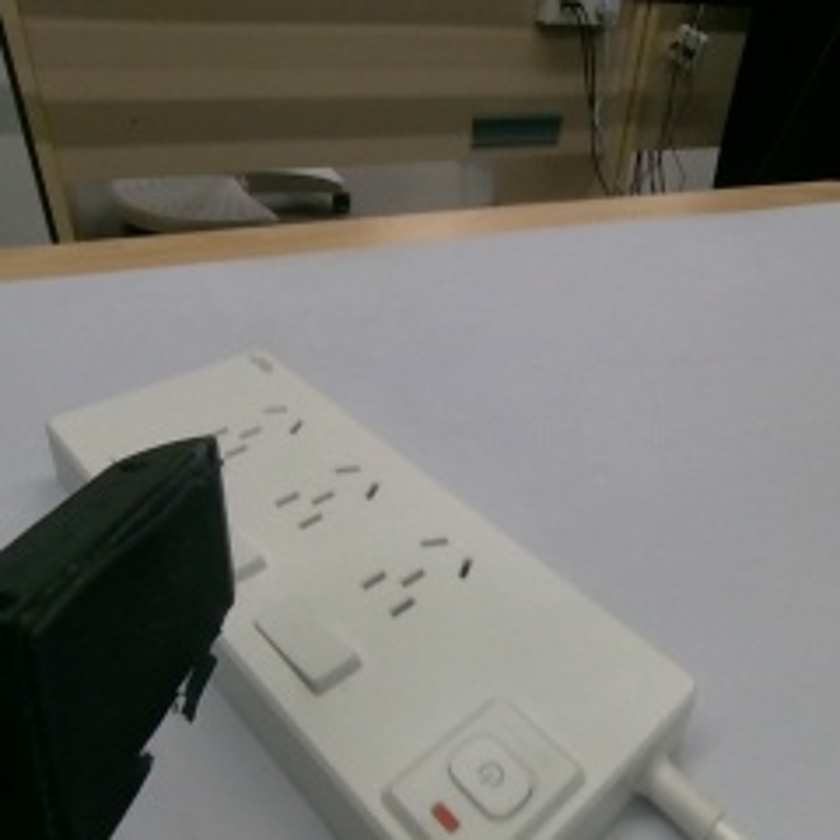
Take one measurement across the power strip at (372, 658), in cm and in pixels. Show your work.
True size ≈ 9.1 cm
Edge pixels: (287, 771), (482, 514)
Size in the image = √((482 - 287)² + (771 - 514)²) = 323 px
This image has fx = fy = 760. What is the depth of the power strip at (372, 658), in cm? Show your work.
Depth = focal length · true size / size in the image = 760 · 9.1 / 323 = 21.4 cm
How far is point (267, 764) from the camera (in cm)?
19.6
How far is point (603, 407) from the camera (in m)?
0.344
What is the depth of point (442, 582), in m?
0.218
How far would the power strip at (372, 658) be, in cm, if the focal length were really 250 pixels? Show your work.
Depth = focal length · true size / size in the image = 250 · 9.1 / 323 = 7.0 cm
